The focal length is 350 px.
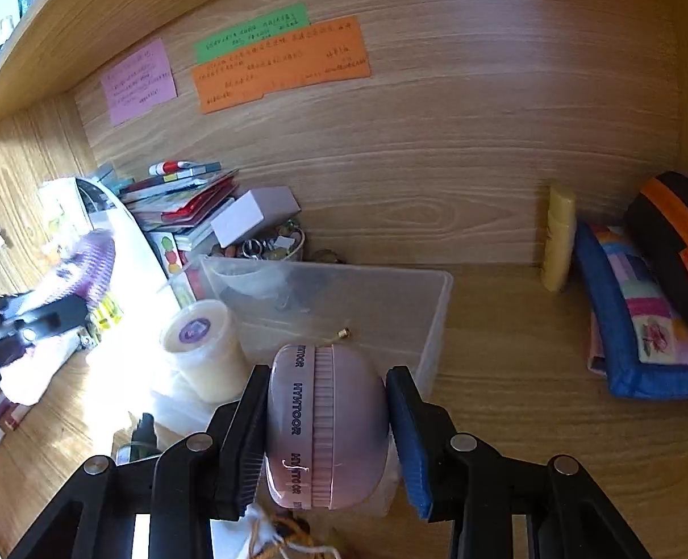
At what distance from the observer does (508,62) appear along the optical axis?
24.3 centimetres

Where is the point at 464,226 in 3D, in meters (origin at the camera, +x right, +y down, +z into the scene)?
(0.126, -0.055, 0.352)

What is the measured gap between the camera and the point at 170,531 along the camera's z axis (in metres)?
0.044

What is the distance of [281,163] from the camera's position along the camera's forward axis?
37.8 centimetres

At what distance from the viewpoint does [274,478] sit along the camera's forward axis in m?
0.088

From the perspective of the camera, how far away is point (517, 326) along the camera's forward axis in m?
0.282

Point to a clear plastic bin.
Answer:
(438, 322)

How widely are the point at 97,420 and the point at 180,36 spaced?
43.4cm

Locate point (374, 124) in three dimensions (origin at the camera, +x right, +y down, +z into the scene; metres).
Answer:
(0.031, -0.152, 0.322)

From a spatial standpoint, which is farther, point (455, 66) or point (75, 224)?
point (75, 224)

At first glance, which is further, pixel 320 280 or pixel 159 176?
pixel 159 176

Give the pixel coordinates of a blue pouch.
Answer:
(641,350)

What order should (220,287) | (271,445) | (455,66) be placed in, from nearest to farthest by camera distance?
(271,445), (455,66), (220,287)

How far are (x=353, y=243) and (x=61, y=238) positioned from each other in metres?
0.368

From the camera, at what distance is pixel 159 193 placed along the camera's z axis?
0.354 meters

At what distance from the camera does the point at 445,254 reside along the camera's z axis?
376mm

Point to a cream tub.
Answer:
(200, 347)

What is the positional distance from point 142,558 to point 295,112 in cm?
41.9

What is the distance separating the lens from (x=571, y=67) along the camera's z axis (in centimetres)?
22.0

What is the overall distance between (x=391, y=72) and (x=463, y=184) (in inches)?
5.08
